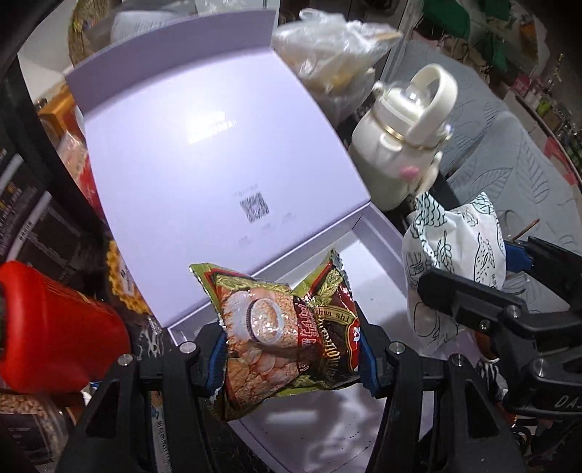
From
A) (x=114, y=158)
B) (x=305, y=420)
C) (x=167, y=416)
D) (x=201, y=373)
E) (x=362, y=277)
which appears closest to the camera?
(x=167, y=416)

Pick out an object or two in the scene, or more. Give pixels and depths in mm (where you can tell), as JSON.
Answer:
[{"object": "white packet", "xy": [458, 254], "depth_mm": 78}, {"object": "open lavender box", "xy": [363, 254], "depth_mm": 249}, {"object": "box lid", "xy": [218, 163], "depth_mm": 164}, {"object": "red cylinder", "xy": [54, 331]}]

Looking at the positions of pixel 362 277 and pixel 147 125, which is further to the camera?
pixel 362 277

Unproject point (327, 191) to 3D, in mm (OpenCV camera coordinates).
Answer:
(34, -49, 197)

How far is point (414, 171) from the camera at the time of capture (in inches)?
7.61

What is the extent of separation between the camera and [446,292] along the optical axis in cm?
7.8

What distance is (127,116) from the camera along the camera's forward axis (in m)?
0.135

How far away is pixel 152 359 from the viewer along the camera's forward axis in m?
0.069

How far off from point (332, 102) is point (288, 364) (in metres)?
0.307

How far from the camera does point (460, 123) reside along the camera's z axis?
42.8 cm

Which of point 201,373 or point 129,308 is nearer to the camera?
point 201,373

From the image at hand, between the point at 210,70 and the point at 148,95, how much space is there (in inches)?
2.61

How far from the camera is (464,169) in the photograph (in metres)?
0.354

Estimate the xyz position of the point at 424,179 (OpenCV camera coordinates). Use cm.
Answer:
(14.6, -7.3, 20.3)

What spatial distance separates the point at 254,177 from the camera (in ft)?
0.571

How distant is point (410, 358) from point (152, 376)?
9.6 cm

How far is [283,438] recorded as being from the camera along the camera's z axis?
0.523ft

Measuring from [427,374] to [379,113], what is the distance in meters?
0.214
